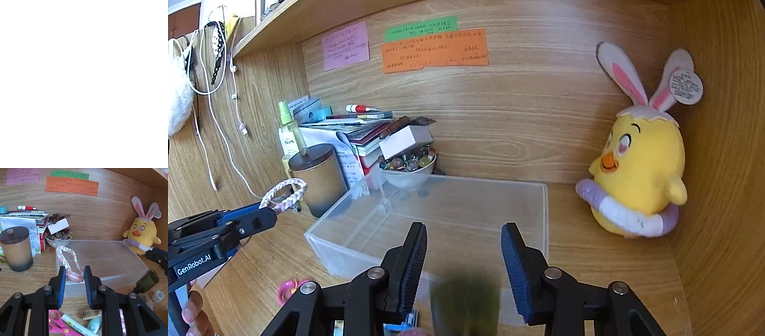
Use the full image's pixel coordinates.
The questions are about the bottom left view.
Q1. camera to the brown lidded ceramic mug at column 17, row 249 distance pls
Reply in plain English.
A1. Along the camera's viewing axis, the brown lidded ceramic mug at column 17, row 249 is 20.7 cm out.

Q2. Which is the far one, the point at column 71, row 326 or the point at column 147, row 177? Reply in plain English.
A2. Out of the point at column 71, row 326 and the point at column 147, row 177, the one further from the camera is the point at column 147, row 177.

Q3. From this vantage point, how far off is the point at column 73, row 285? Reply in plain English.
A3. The distance from the camera to the point at column 73, row 285 is 19.0 cm.

Q4. please estimate depth for the point at column 131, row 316
Reply in plain English.
A4. The camera sees the point at column 131, row 316 at a depth of 5.2 cm.

